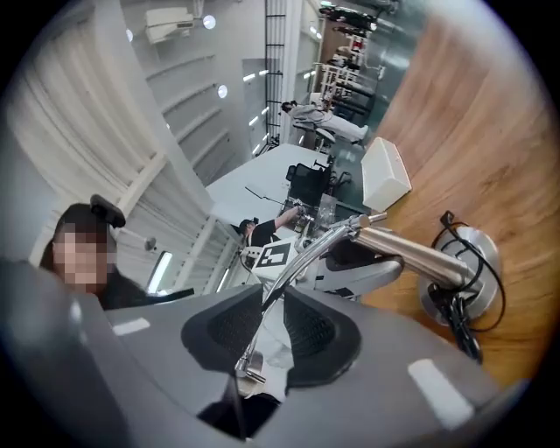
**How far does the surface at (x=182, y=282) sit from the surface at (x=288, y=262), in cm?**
~323.5cm

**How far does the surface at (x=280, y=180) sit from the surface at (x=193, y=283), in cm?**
~370.7cm

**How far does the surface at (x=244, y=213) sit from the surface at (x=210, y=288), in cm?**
~308.0cm

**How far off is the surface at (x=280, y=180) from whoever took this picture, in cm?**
Roughly 358.2cm.

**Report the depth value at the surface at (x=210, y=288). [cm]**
Around 379.5cm.

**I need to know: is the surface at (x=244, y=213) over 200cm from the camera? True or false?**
True.

